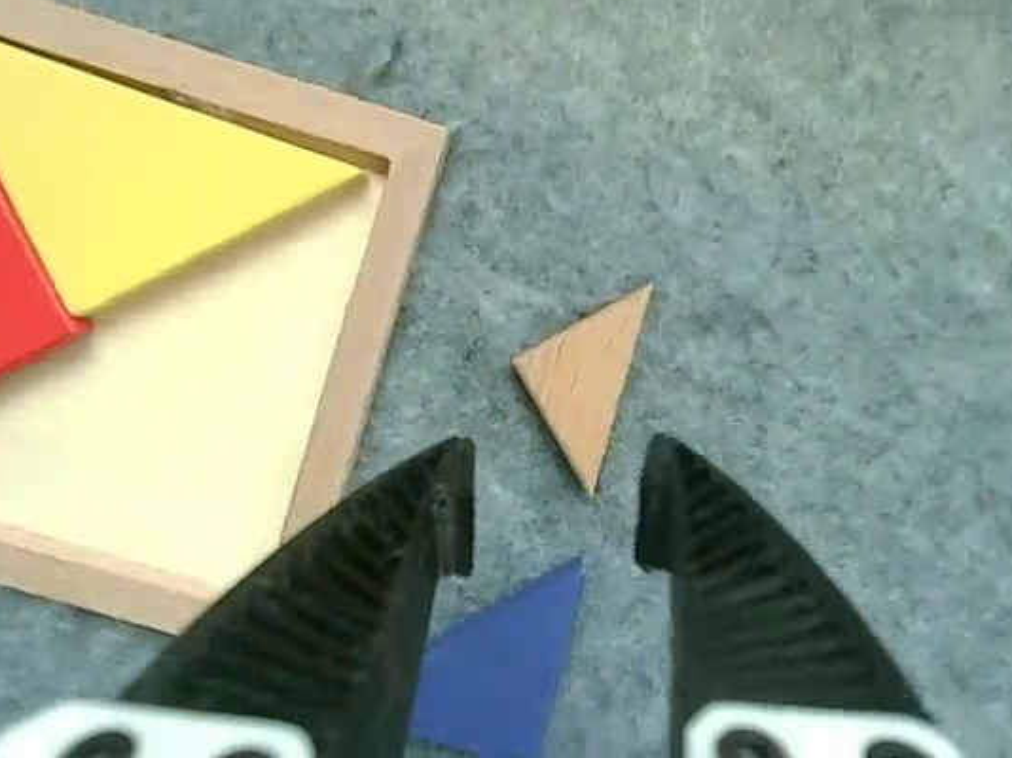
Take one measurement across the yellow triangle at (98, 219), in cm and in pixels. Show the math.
True size ≈ 4.7 cm
Opposite edges: (67, 308), (143, 94)
Size in pixels = √((143 - 67)² + (308 - 94)²) = 227 px
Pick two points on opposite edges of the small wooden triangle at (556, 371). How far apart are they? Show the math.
True size ≈ 2.4 cm
Opposite edges: (514, 359), (624, 390)
Size in pixels = √((624 - 514)² + (390 - 359)²) = 114 px
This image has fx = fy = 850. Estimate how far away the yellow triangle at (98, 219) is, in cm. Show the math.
Distance = focal length × true size / size in pixels = 850 × 4.7 / 227 = 17.6 cm
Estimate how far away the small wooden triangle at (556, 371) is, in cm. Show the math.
Distance = focal length × true size / size in pixels = 850 × 2.4 / 114 = 17.9 cm
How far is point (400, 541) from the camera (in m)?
0.102
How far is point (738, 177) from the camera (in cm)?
18.7
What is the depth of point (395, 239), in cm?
17.9
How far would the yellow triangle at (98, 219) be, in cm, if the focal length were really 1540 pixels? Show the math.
Distance = focal length × true size / size in pixels = 1540 × 4.7 / 227 = 31.9 cm
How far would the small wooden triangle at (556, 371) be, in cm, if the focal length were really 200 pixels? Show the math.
Distance = focal length × true size / size in pixels = 200 × 2.4 / 114 = 4.2 cm
